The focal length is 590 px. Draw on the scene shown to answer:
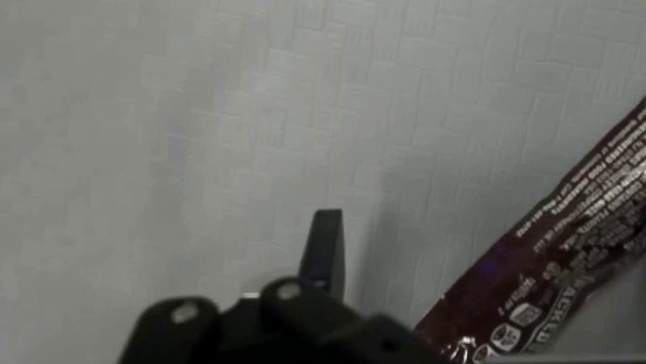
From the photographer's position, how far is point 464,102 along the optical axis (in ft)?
0.572

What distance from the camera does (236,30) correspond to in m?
0.185

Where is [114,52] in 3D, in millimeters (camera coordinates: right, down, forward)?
(-66, -41, 196)

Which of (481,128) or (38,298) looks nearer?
(481,128)

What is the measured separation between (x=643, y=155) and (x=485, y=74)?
0.050 metres

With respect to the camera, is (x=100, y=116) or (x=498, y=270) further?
(x=100, y=116)

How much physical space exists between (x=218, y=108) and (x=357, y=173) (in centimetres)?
4.9

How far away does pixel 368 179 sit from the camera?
0.619 feet

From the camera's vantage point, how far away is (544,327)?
0.161 meters

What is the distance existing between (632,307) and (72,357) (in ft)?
0.661

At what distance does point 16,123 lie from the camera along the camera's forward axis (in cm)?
21.2

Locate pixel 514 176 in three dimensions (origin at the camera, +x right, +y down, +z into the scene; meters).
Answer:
(0.060, -0.002, 0.177)

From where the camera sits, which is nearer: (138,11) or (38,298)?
(138,11)

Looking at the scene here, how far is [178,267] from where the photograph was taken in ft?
0.702

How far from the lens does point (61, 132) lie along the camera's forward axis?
8.22 inches

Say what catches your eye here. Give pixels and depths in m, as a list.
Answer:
- brown wrapped snack bar (596,202): 0.149 m

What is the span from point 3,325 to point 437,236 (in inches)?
6.59

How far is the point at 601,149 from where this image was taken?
151 mm
